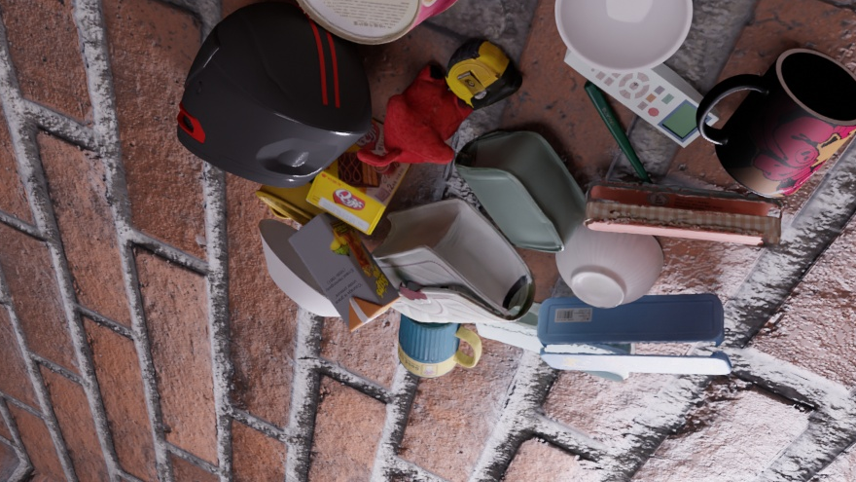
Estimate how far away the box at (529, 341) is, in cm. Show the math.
Opposite edges: (475, 324), (627, 377)
True size ≈ 20.0 cm
Size in the image = √((627 − 475)² + (377 − 324)²) = 161 px
Focal length ≈ 890 px
Depth = focal length × true size ÷ size in the image = 890 × 20.0 ÷ 161 = 110.6 cm
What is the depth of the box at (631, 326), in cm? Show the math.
Opposite edges: (538, 333), (723, 333)
True size ≈ 21.0 cm
Size in the image = 723 − 538 = 185 px
Depth = focal length × true size ÷ size in the image = 890 × 21.0 ÷ 185 = 101.0 cm
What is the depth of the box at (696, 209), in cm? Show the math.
Opposite edges: (585, 204), (782, 223)
True size ≈ 19.4 cm
Size in the image = √((782 − 585)² + (223 − 204)²) = 198 px
Depth = focal length × true size ÷ size in the image = 890 × 19.4 ÷ 198 = 87.2 cm
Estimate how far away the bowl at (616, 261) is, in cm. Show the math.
Opposite edges: (556, 263), (663, 263)
True size ≈ 11.7 cm
Size in the image = 663 − 556 = 107 px
Depth = focal length × true size ÷ size in the image = 890 × 11.7 ÷ 107 = 97.3 cm
